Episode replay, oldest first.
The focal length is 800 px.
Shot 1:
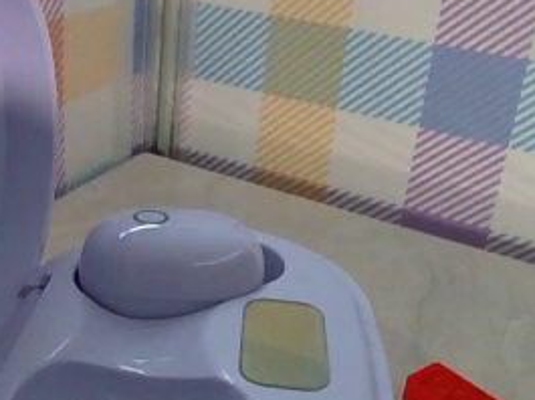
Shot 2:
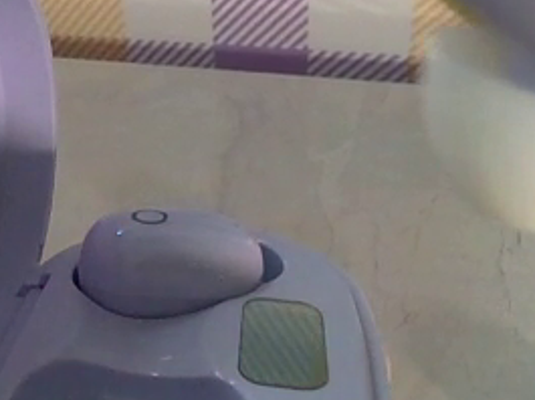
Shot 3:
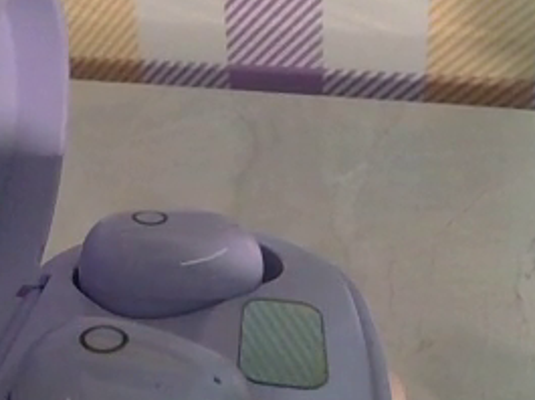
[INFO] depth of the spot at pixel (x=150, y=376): 2.6 inches
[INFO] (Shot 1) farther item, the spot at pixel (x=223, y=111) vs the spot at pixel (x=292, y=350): the spot at pixel (x=223, y=111)
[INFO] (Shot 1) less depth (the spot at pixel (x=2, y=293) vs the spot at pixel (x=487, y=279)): the spot at pixel (x=2, y=293)
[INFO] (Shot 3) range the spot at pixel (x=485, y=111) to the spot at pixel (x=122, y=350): 22.5 inches
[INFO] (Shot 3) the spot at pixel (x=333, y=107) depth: 24.7 inches
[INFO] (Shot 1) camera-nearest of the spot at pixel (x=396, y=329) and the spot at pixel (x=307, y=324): the spot at pixel (x=307, y=324)
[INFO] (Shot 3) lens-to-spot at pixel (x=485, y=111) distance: 24.0 inches
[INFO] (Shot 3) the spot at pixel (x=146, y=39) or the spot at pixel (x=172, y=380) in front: the spot at pixel (x=172, y=380)
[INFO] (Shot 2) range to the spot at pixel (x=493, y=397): 14.7 inches
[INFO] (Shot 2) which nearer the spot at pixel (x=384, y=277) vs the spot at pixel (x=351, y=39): the spot at pixel (x=384, y=277)
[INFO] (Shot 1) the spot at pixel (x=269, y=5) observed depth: 33.6 inches
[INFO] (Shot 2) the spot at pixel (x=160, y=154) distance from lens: 21.6 inches
